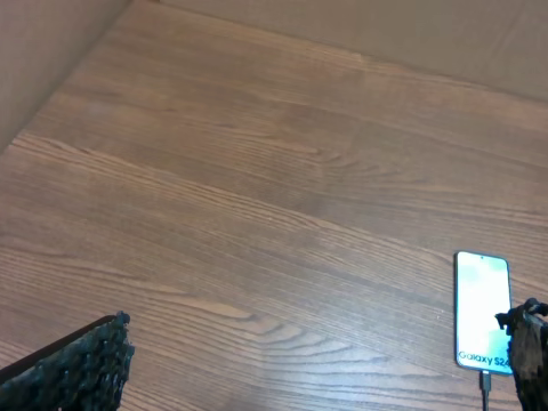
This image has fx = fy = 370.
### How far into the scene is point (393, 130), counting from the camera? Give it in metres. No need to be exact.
0.63m

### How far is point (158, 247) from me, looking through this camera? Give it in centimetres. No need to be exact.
54cm

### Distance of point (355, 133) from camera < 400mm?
no

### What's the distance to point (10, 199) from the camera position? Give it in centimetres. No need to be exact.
58cm

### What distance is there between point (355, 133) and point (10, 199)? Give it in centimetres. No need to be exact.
54cm

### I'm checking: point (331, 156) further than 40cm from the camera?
yes

